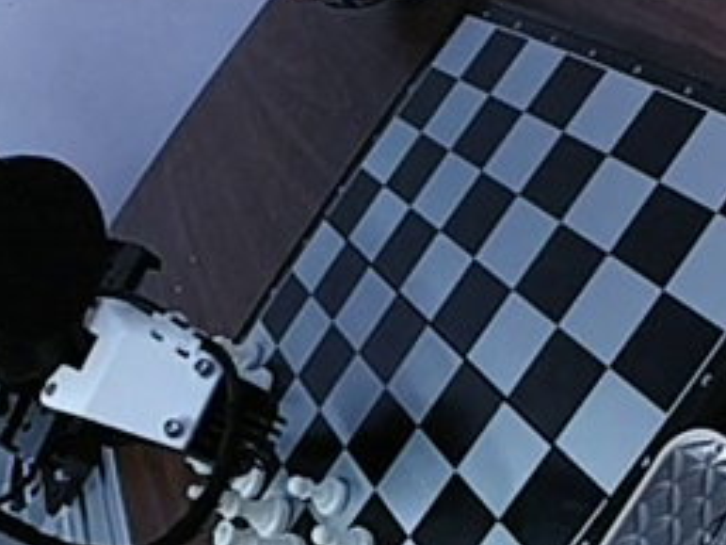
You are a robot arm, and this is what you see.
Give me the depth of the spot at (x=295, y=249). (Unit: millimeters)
511 mm
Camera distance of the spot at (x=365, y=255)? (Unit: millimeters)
451 mm
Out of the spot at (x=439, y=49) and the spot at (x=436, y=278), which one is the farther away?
the spot at (x=439, y=49)
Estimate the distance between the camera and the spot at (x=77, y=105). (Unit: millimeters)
830 mm
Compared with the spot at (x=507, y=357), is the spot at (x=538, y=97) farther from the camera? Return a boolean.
true
